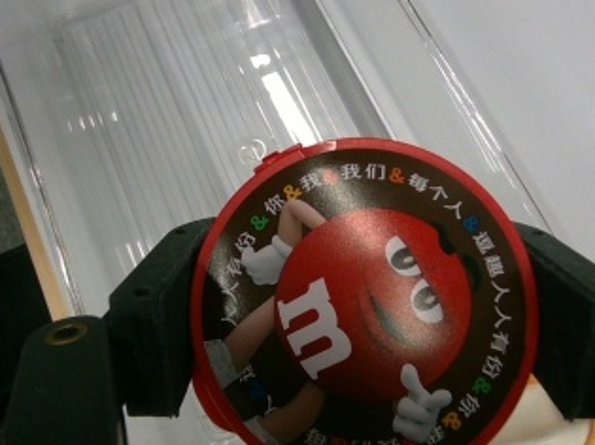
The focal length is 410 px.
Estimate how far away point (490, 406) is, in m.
0.070
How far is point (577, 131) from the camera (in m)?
0.231
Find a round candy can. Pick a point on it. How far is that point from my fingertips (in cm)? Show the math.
Where the fingertips would meet: at (348, 242), depth ≈ 11.2 cm
Round candy can: at (361, 295), depth ≈ 7.1 cm
Forward = object depth − fingertip depth = 7.1 − 11.2 = -4.1 cm
Right of the fingertips ≈ -0.1 cm
Down from the fingertips ≈ 0.7 cm
Total distance = √(forward² + right² + down²) = √((-4.1)² + (-0.1)² + 0.7²) = 4.2 cm
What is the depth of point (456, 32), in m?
0.246
